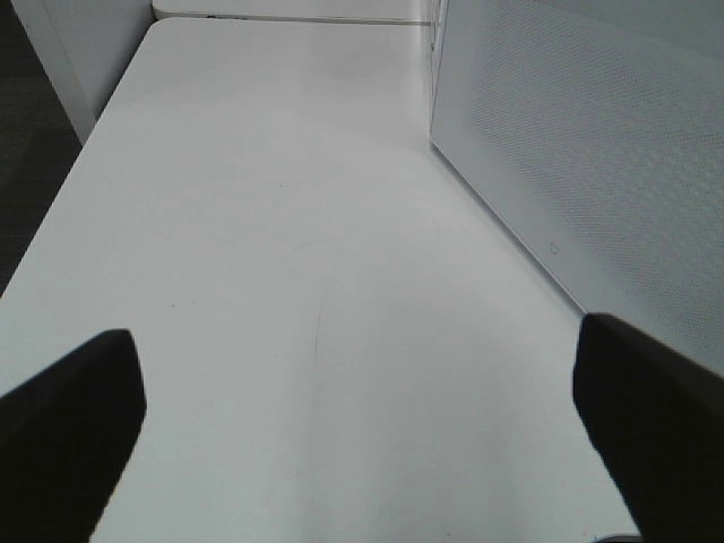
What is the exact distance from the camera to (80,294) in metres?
0.441

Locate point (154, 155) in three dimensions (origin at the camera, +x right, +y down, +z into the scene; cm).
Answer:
(-19.9, -8.9, 54.5)

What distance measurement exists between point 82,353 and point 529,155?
0.365 m

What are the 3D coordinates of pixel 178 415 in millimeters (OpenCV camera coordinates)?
(-122, 114, 379)

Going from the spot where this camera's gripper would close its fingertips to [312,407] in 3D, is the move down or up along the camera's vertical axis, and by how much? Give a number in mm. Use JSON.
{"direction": "down", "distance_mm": 79}

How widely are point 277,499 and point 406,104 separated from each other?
0.413 meters

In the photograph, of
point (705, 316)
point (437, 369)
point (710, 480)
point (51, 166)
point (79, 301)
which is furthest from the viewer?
point (51, 166)

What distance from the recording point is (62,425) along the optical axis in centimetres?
9.2

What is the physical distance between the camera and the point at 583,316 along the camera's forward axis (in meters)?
0.434

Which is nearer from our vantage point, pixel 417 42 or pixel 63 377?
pixel 63 377

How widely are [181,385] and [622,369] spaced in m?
0.345

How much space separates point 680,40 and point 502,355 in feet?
0.761

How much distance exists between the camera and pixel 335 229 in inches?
19.17

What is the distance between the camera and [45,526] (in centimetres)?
8.7

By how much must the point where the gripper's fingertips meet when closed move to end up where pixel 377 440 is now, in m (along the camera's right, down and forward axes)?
(0.012, 0.096, 0.249)

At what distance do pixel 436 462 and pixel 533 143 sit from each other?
0.754 feet

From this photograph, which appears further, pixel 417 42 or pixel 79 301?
pixel 417 42

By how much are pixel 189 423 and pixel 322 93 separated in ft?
1.244

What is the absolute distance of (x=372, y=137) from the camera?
1.859 ft

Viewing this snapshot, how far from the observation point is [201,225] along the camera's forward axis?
1.601 ft

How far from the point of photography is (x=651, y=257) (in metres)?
0.339

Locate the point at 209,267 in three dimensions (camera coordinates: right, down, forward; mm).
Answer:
(-123, 17, 459)

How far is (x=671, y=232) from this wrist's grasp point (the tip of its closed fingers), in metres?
0.268

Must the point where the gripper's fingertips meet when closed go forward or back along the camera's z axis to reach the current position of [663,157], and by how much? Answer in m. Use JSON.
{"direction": "forward", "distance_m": 0.186}

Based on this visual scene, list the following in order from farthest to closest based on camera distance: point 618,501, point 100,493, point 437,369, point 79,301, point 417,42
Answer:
point 417,42, point 79,301, point 437,369, point 618,501, point 100,493

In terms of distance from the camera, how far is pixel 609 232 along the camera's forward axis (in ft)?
1.196

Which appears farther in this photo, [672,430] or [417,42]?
[417,42]
